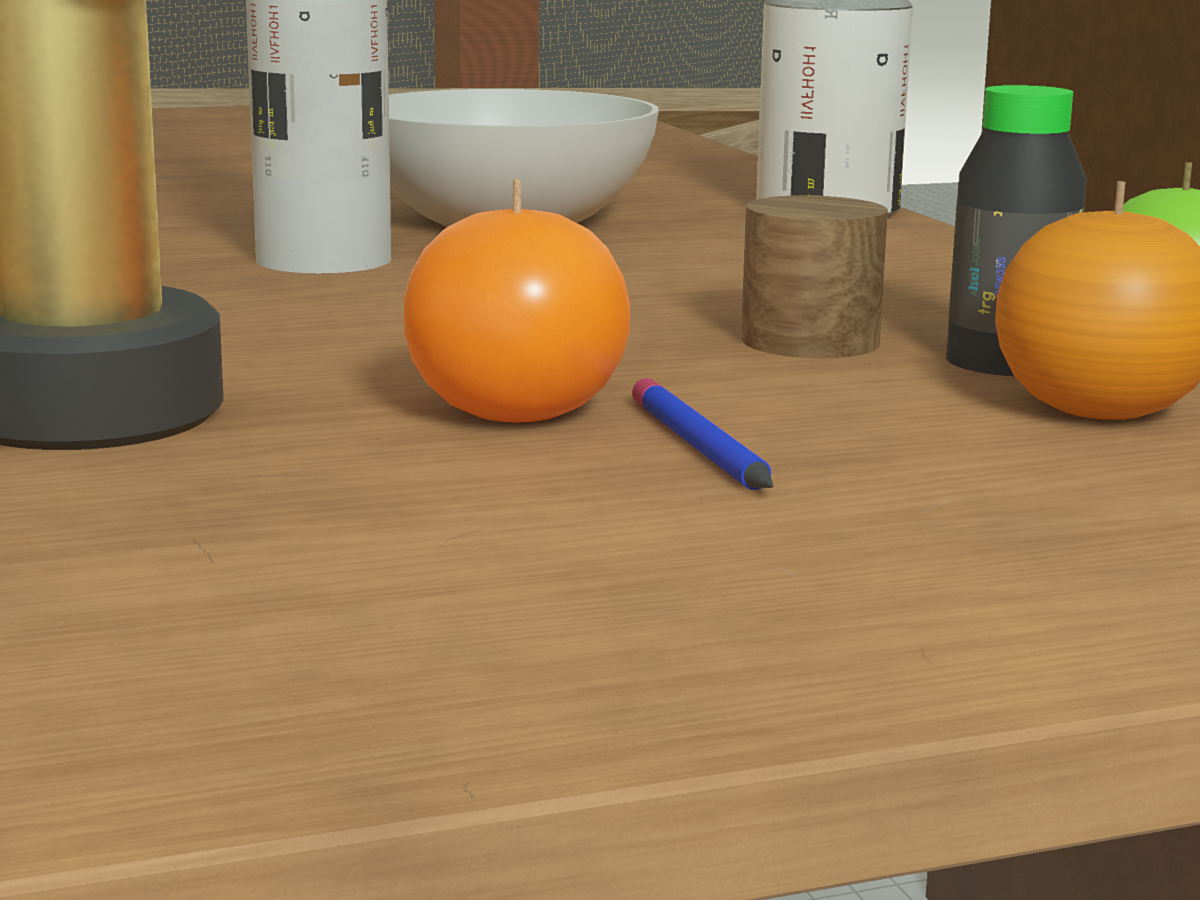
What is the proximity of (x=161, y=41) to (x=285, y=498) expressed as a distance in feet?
11.366

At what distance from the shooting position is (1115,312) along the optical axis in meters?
0.591

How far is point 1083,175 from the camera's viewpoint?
0.673 m

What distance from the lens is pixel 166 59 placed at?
383.0 cm

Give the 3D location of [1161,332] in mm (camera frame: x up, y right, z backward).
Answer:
(36, 173, -592)

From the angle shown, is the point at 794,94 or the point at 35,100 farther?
the point at 794,94

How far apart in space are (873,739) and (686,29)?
502.1cm

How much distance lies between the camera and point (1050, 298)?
0.601 meters

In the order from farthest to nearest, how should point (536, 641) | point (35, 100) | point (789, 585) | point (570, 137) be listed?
point (570, 137) > point (35, 100) > point (789, 585) > point (536, 641)

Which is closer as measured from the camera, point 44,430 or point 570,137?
point 44,430

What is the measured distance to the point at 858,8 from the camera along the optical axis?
0.927 meters

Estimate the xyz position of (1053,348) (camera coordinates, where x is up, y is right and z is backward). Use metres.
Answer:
(0.032, 0.142, -0.602)

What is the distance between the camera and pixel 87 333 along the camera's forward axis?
0.574 m

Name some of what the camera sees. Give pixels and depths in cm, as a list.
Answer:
- bottle [1007, 209]: 66.4 cm
- pen [703, 435]: 57.8 cm

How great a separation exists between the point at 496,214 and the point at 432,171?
0.293 m

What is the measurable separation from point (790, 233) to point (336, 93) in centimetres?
22.8

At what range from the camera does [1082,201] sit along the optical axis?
26.51 inches

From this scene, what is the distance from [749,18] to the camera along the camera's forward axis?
5508 mm
